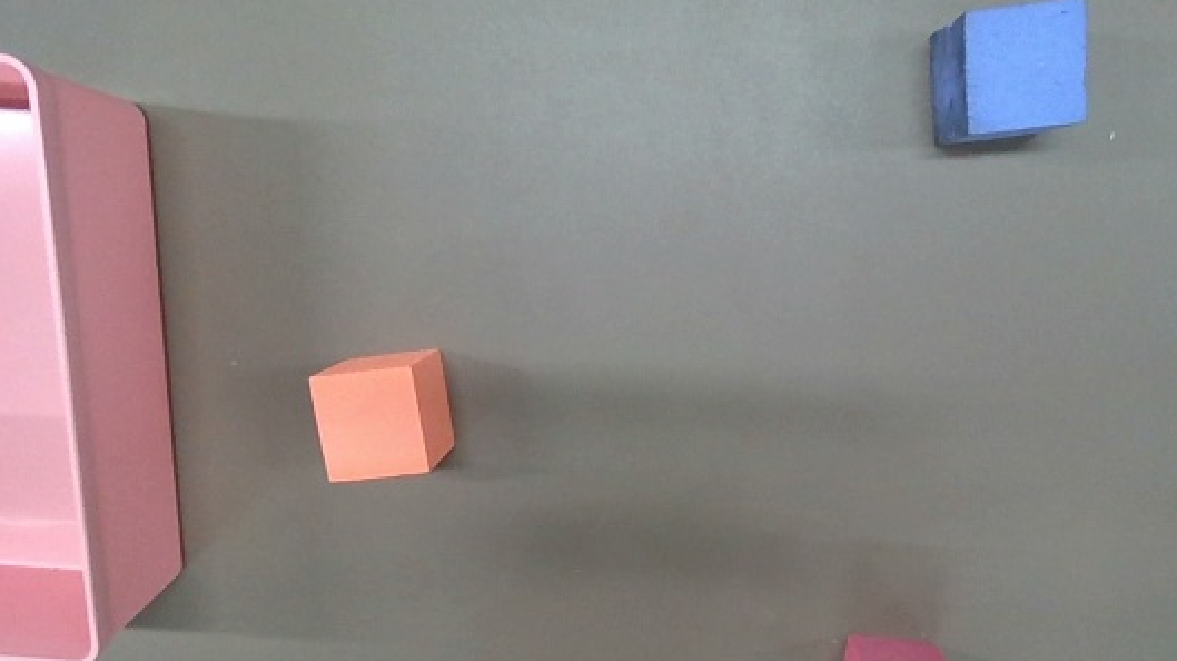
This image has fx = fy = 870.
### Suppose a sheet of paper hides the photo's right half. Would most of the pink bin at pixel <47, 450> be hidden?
no

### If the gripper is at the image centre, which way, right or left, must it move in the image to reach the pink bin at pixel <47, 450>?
left

